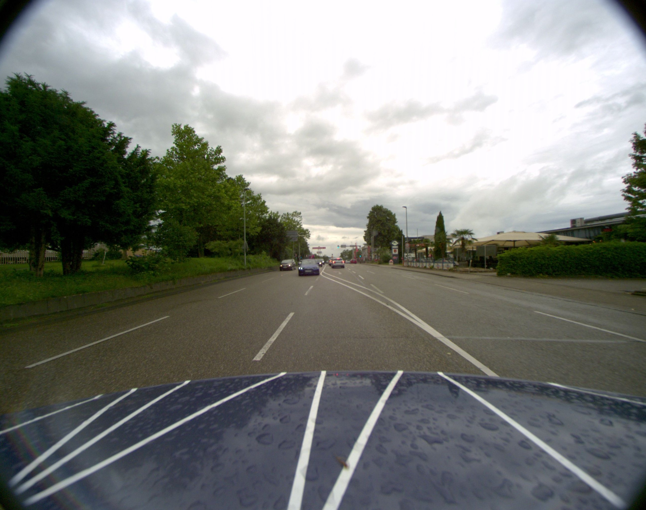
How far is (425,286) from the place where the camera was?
41.9 ft

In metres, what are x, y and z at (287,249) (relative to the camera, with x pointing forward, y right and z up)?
(44.60, -7.27, 1.53)

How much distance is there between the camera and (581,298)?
8883 millimetres

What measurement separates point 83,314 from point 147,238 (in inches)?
303

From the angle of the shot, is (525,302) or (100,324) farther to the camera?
(525,302)

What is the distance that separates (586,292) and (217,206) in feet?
75.4

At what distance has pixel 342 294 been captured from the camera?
10.2 m

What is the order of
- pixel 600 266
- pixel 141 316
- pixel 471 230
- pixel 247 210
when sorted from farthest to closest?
pixel 247 210, pixel 471 230, pixel 600 266, pixel 141 316

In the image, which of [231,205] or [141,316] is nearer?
[141,316]

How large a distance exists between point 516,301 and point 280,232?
33.5m

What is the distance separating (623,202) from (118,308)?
32442 mm

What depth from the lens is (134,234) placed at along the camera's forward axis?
38.3 feet

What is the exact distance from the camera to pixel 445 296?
9482mm

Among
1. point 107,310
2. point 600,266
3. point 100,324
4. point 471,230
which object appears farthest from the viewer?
point 471,230

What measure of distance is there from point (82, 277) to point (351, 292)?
12.2 metres

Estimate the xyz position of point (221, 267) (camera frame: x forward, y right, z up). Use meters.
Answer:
(18.59, -8.39, -0.79)

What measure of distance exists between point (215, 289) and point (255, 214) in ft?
49.3

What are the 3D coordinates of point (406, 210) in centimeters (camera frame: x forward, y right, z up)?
(3206, 1168, 669)

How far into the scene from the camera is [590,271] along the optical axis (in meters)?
14.5

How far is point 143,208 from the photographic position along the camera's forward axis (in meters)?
10.8

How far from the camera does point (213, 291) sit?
494 inches

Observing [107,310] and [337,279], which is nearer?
[107,310]

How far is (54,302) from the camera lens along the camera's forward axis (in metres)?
7.19
